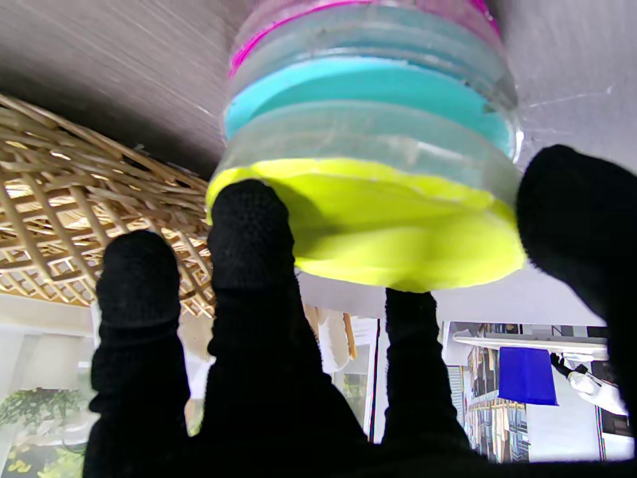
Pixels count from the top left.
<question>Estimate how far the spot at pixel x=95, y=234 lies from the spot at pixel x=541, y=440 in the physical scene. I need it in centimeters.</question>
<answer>Roughly 341.7 cm</answer>
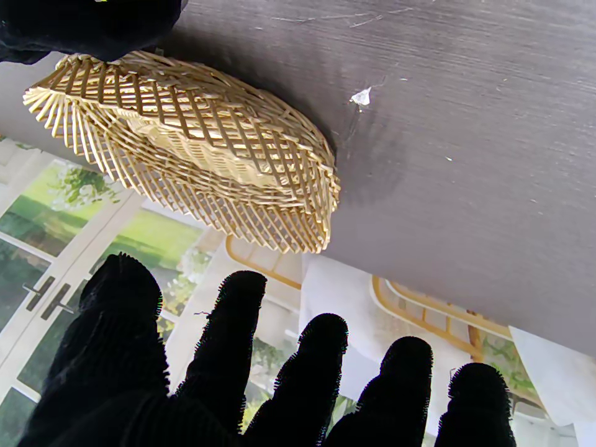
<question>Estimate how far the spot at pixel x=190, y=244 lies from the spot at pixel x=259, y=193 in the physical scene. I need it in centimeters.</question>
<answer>Roughly 31.0 cm</answer>
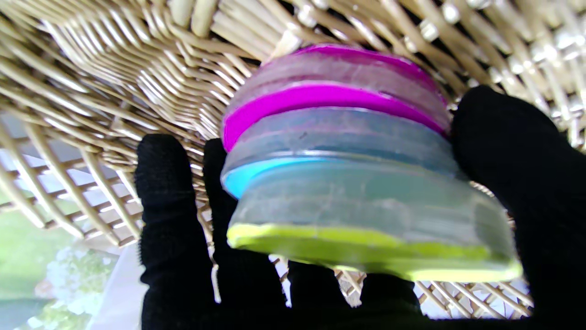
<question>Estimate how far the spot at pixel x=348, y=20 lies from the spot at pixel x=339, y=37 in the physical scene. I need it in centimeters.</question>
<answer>Roughly 0.5 cm</answer>
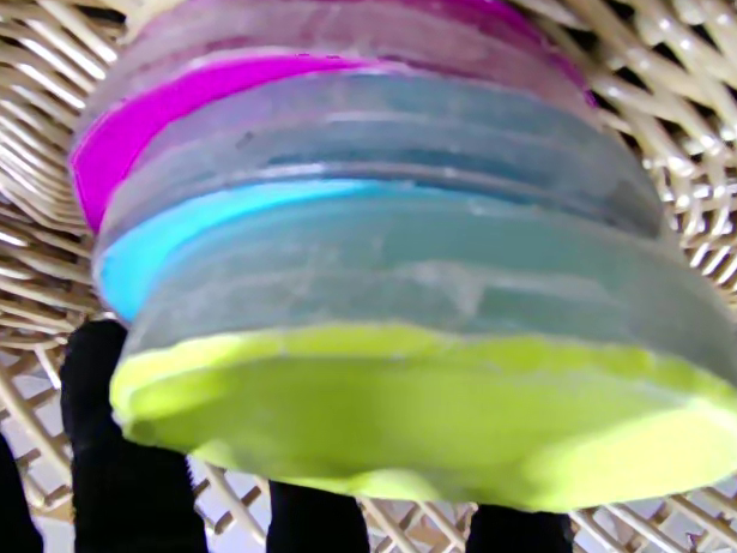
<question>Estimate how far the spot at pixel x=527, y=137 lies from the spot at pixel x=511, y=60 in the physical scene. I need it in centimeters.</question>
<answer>Roughly 1.3 cm</answer>
